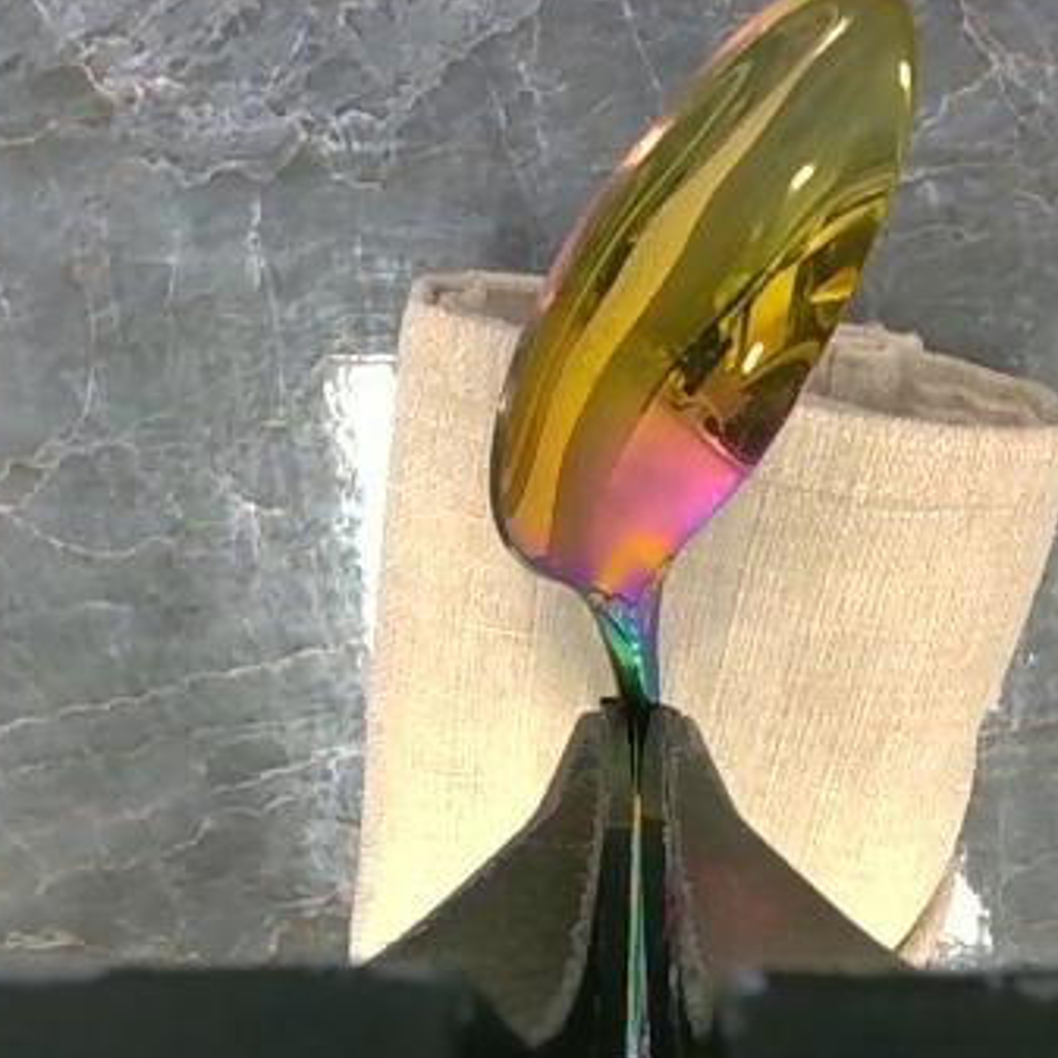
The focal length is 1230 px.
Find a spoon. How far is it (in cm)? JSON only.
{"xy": [701, 284], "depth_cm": 11.3}
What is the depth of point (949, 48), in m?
0.172
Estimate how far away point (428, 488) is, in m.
0.160
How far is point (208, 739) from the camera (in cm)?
20.2
